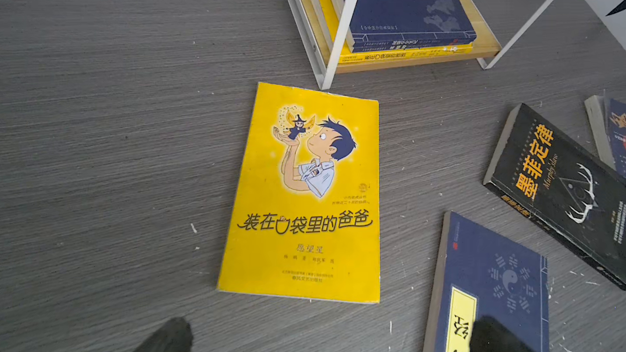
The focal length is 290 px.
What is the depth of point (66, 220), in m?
0.25
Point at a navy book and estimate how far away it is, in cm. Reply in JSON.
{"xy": [489, 271], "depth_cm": 32.1}
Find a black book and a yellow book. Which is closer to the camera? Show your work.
Black book: at (567, 193), depth ≈ 38.7 cm
Yellow book: at (303, 193), depth ≈ 30.1 cm
Depths: 30.1 < 38.7
Closer: yellow book
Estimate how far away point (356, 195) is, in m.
0.31
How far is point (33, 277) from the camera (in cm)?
23.0
